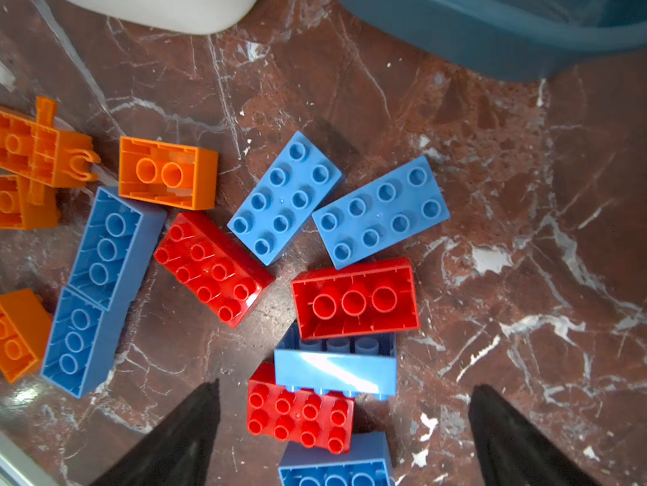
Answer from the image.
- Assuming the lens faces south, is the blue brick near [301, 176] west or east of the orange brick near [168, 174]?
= west
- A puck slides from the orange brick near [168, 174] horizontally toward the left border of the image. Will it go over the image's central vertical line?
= no
